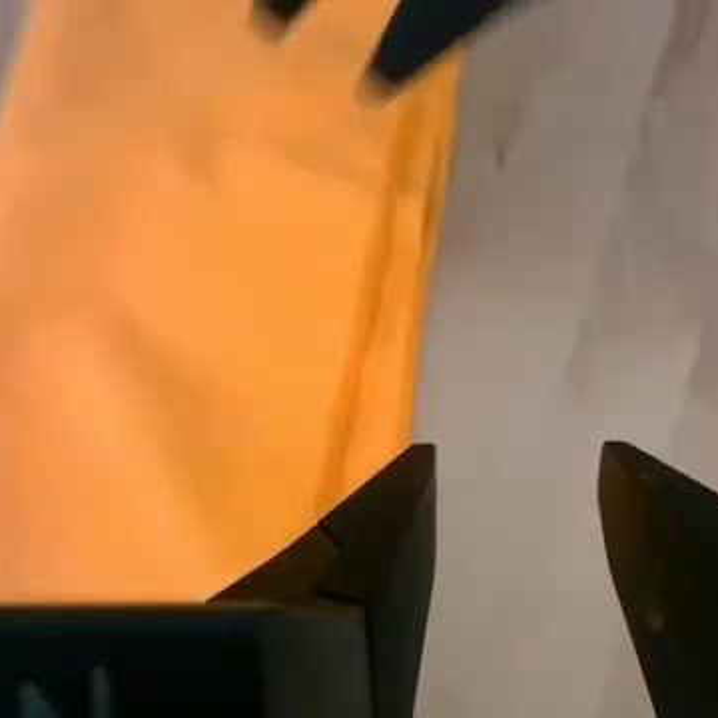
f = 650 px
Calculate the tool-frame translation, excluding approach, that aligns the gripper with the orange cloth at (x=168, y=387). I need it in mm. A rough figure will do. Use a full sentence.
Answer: In the tool frame, pointing the fingers straight at the orange cloth at (x=168, y=387) calls for a shift of 105 millimetres to the left and 25 millimetres down.
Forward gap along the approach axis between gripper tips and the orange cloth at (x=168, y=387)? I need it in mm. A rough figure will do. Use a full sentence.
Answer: The forward offset of the orange cloth at (x=168, y=387) from the gripper's fingertips along the tool axis is 104 millimetres.
